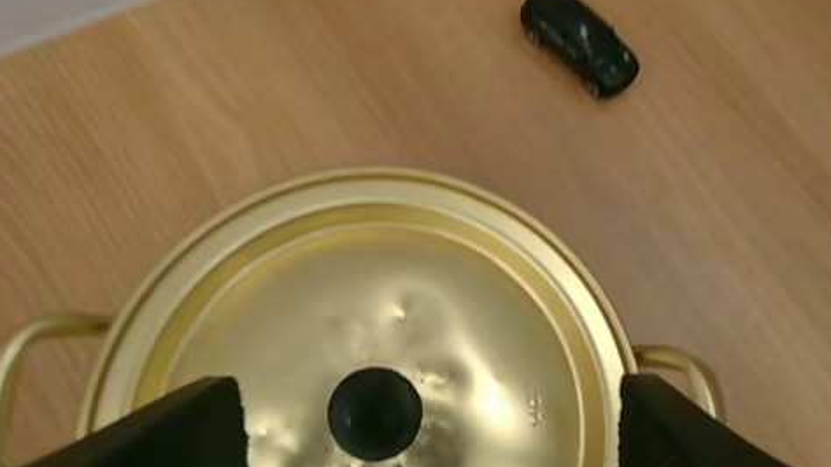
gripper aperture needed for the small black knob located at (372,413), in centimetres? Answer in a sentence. The small black knob located at (372,413) is roughly 2.6 cm across.
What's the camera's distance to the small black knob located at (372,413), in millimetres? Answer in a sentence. The z-distance from the camera to the small black knob located at (372,413) is 186 mm.
